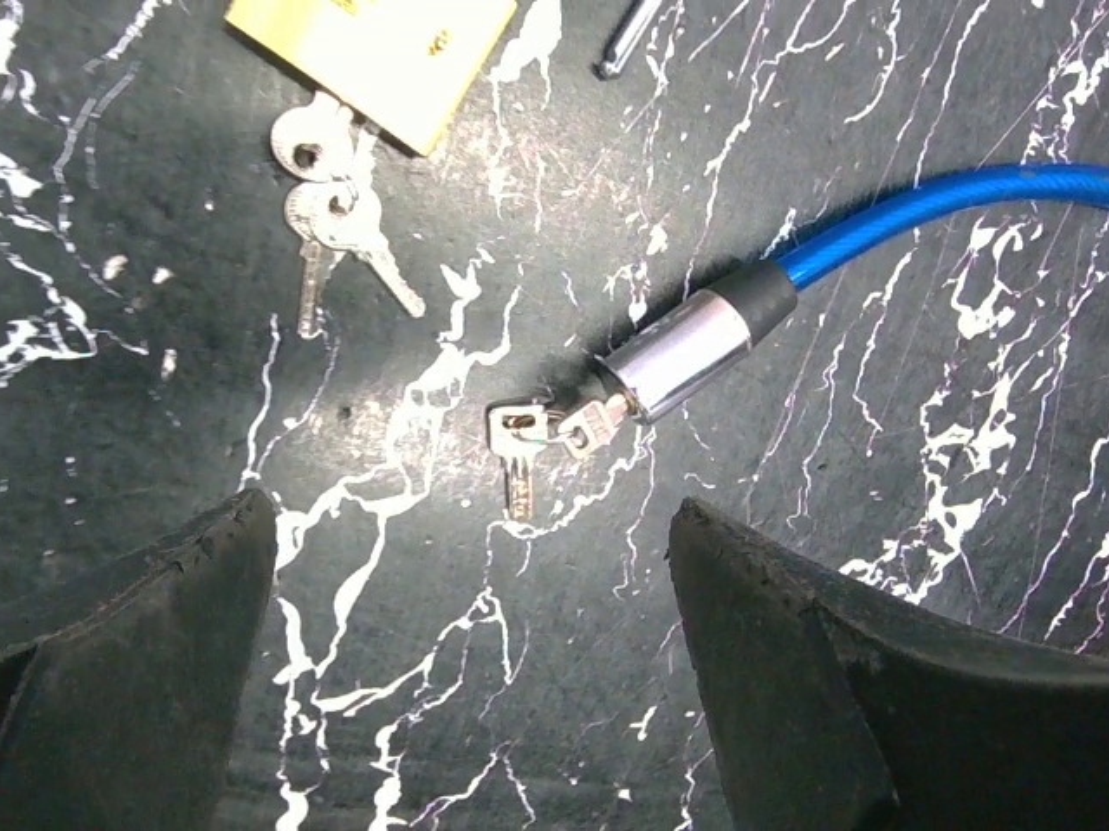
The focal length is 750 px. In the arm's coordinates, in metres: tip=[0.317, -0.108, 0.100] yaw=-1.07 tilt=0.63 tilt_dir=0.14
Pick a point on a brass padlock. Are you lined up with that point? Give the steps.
Brass padlock: pixel (390, 52)
Spot straight below the gripper: (404, 404)
Error right in the picture ≈ -0.004 m
Error up in the picture ≈ 0.095 m
Picture right, in the arm's axes = (cos(yaw), sin(yaw)) = (cos(-1.07), sin(-1.07)) = (0.480, -0.877)
Picture up, in the arm's axes = (-sin(yaw), cos(yaw)) = (0.877, 0.480)
Move = error right * picture right + error up * picture up = -0.004 * (0.480, -0.877) + 0.095 * (0.877, 0.480) = (0.081, 0.049) m
New position = tip + move = (0.317, -0.108) + (0.081, 0.049) = (0.398, -0.059) m
Length of the move = sqrt(0.081^2 + 0.049^2) = 0.095 m
Lined up (within 0.02 m)? 0.095 >= 0.02, so no
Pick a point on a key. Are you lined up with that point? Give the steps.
Key: pixel (513, 419)
Spot straight below the gripper: (404, 404)
Error right in the picture ≈ 0.034 m
Error up in the picture ≈ -0.007 m
Picture right, in the arm's axes = (cos(yaw), sin(yaw)) = (cos(-1.07), sin(-1.07)) = (0.480, -0.877)
Picture up, in the arm's axes = (-sin(yaw), cos(yaw)) = (0.877, 0.480)
Move = error right * picture right + error up * picture up = 0.034 * (0.480, -0.877) + (-0.007) * (0.877, 0.480) = (0.010, -0.033) m
New position = tip + move = (0.317, -0.108) + (0.010, -0.033) = (0.327, -0.141) m
Length of the move = sqrt(0.010^2 + (-0.033)^2) = 0.034 m
Lined up (within 0.02 m)? 0.034 >= 0.02, so no
